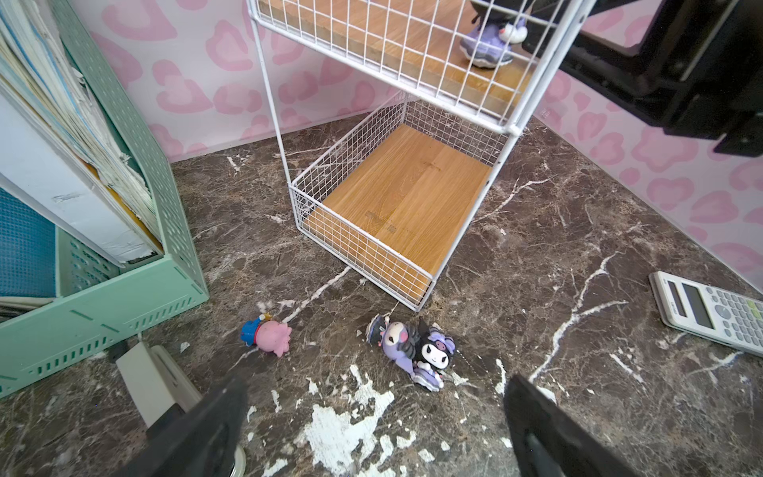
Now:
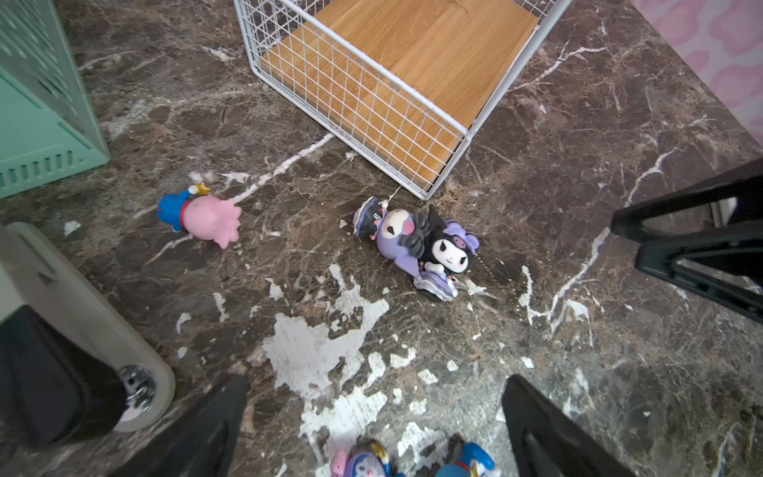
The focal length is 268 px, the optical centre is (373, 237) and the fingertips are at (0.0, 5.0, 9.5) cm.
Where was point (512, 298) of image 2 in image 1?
[490, 387]
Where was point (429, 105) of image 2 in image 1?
[407, 264]
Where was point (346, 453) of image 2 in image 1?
out of view
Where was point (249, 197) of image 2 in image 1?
[295, 317]
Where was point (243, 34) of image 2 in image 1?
[292, 204]
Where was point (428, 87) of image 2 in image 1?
[415, 227]
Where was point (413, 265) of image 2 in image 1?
[408, 364]
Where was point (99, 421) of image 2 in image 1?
out of view
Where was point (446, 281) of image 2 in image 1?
[433, 375]
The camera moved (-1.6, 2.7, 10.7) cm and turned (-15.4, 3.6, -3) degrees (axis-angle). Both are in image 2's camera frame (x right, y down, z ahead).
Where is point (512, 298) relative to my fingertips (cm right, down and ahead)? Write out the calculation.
Same point in image 1: (490, 387)
Lens distortion: small
With the camera's turn undone = (490, 387) rotated by (15.4, -3.6, 3) degrees = (454, 305)
Parallax in x = 454 − 512 = -58 px
Pixels from centre = 454 − 373 = 81 px
Depth = (focal length × move right − pixels from centre × move ahead) ÷ parallax = (268 × (-1.6) − 81 × 10.7) ÷ (-58) = (-428.8 − 866.7) ÷ (-58) = -1295.5 ÷ (-58) = 22.3 cm
Right of the camera ≈ 11.6 cm
Down from the camera ≈ 4.8 cm
From the fingertips = (right, down, depth) − fingertips = (11.6, 4.8, 22.3) − (0.0, 5.0, 9.5) = (11.6, -0.2, 12.8) cm
Would closing now pinch that exact spot? no
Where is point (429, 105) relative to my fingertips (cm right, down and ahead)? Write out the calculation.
Same point in image 1: (407, 264)
Lens distortion: small, but non-square pixels can throw off triangulation
Depth ≈ 16.4 cm
Right of the camera ≈ 3.5 cm
Down from the camera ≈ -7.5 cm
From the fingertips = (right, down, depth) − fingertips = (3.5, -7.5, 16.4) − (0.0, 5.0, 9.5) = (3.5, -12.5, 6.9) cm
Would closing now pinch that exact spot? no
